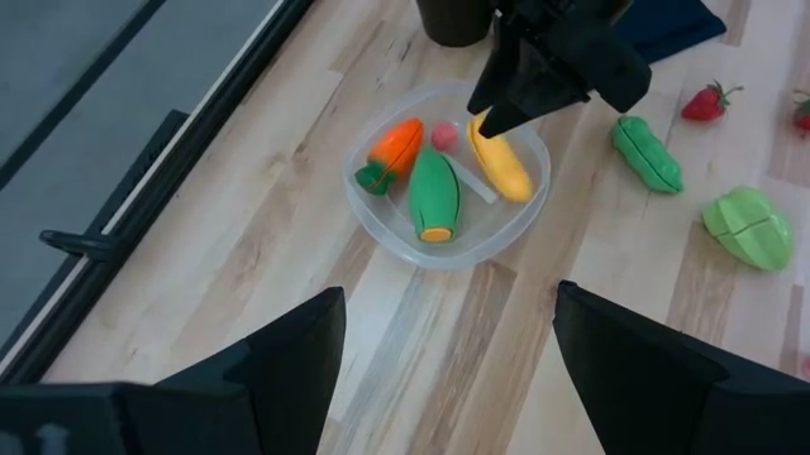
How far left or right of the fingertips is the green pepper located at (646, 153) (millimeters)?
215 millimeters right
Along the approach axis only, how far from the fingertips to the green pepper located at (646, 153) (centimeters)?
about 29.6 centimeters
